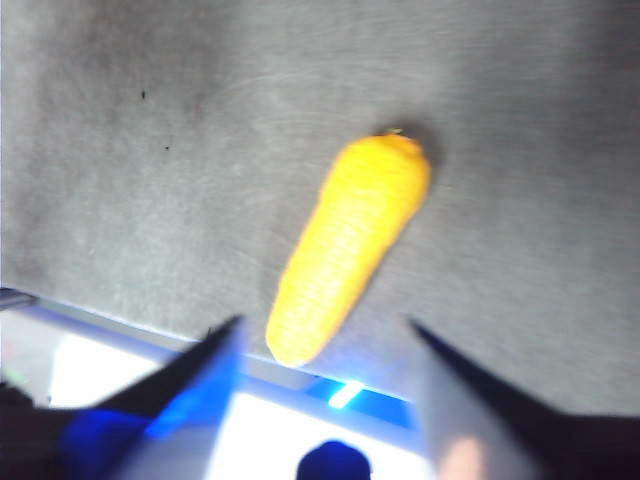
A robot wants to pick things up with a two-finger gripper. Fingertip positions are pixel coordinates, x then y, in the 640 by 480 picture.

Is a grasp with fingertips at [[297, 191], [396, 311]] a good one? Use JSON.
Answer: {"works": true}

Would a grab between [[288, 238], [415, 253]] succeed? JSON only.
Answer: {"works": true}

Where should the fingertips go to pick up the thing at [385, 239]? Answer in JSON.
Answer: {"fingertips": [[301, 216], [391, 282]]}

